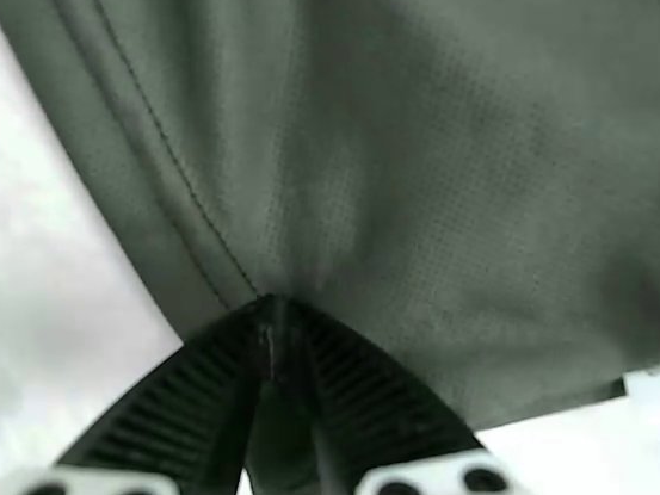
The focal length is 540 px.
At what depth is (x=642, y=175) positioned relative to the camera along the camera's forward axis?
4.53 inches

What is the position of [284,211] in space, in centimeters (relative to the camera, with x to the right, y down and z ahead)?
(-1.0, -0.8, 11.6)

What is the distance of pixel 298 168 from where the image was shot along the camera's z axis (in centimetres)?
11.4

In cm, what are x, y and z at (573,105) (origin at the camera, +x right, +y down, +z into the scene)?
(4.9, -2.9, 11.0)

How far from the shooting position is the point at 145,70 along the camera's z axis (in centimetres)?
10.4

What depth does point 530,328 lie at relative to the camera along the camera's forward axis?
127mm

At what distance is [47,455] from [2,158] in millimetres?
76

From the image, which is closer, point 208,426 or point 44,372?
point 208,426

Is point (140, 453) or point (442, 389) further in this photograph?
point (442, 389)

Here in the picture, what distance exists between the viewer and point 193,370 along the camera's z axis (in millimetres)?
100

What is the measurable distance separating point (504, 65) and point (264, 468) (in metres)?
0.104

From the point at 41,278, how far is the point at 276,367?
0.056 meters

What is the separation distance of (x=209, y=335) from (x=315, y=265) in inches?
1.09

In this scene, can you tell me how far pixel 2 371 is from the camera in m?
0.128

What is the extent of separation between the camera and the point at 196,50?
105 mm

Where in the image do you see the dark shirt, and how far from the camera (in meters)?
[409,137], 0.111 meters

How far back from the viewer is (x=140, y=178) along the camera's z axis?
4.39 inches
